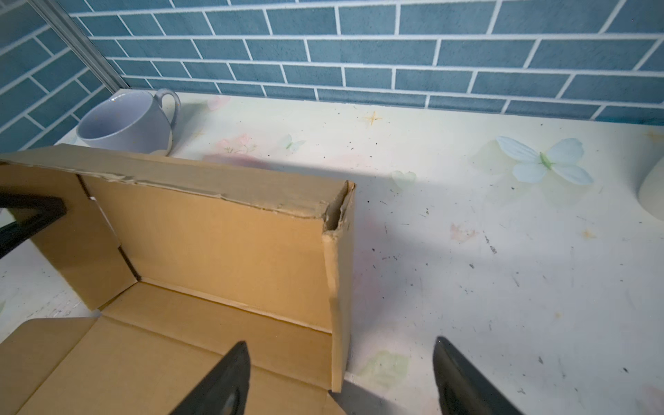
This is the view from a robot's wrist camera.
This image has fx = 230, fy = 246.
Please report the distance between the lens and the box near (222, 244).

Estimated at 21.6 cm.

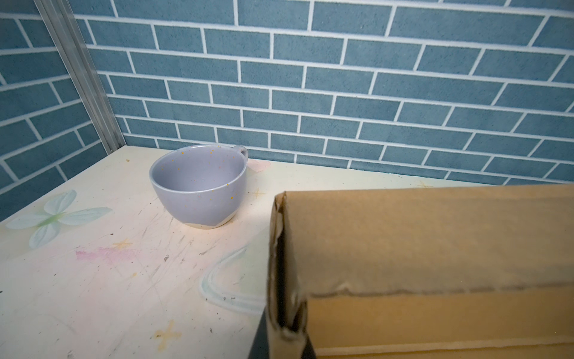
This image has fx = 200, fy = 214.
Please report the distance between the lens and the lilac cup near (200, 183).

Estimated at 33.3 cm.

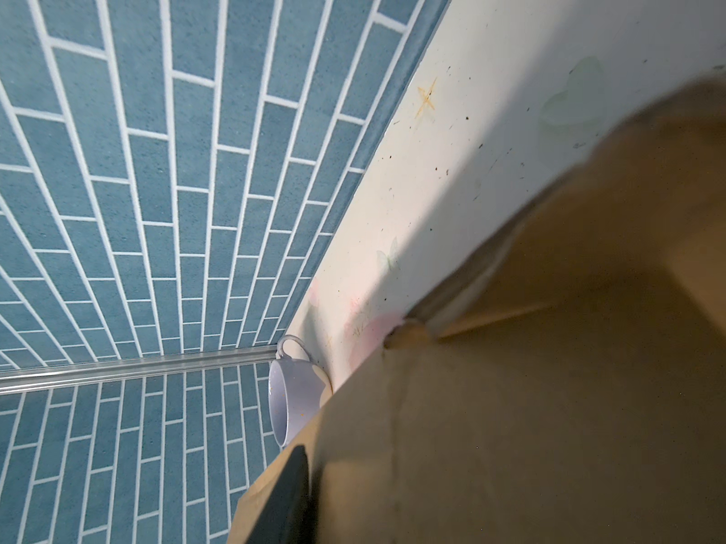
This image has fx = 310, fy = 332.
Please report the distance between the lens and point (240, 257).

Estimated at 49.6 cm.

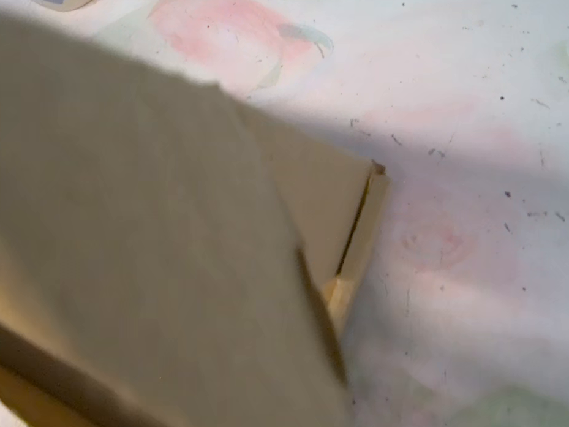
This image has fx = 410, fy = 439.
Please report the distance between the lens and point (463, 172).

Estimated at 27.2 cm.

